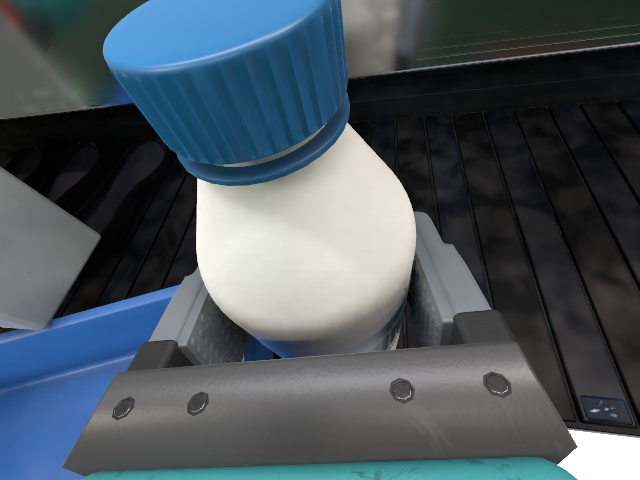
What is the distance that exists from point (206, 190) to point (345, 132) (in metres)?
0.033

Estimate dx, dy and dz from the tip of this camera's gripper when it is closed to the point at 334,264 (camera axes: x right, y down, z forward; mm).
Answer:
(3, -3, -66)

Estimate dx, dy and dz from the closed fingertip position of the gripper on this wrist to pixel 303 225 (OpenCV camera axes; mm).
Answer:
(-4, -11, -71)

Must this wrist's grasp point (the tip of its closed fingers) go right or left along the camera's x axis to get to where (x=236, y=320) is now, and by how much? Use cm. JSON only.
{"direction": "left", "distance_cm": 2.4}

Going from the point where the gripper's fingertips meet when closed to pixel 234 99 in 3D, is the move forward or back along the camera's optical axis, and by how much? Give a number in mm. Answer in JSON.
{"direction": "back", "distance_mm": 93}

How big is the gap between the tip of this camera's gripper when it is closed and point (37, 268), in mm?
260

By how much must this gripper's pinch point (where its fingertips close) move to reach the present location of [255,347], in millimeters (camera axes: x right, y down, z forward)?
(-57, 86, 119)

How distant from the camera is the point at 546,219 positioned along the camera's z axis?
1.169 ft

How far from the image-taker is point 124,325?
267mm

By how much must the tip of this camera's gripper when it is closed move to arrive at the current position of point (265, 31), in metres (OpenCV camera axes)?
(-0.007, -0.034, -0.096)

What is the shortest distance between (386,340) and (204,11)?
0.363 feet

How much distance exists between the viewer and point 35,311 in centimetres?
23.7

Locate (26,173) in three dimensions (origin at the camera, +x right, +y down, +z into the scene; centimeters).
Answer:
(-62.3, -14.1, 60.7)

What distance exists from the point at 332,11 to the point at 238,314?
0.067 m

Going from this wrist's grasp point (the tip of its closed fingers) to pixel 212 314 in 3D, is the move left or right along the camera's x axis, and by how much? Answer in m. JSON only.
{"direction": "left", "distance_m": 0.038}

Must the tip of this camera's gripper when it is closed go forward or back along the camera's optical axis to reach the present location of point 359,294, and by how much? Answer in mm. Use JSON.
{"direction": "back", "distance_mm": 61}

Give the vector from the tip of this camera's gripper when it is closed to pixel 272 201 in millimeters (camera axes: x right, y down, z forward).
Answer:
(-10, -16, -74)

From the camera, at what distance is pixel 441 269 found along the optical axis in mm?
87

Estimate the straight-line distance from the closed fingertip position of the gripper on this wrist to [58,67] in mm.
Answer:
166

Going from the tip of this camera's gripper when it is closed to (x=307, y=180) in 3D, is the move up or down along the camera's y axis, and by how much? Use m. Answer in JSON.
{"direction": "up", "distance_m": 0.020}
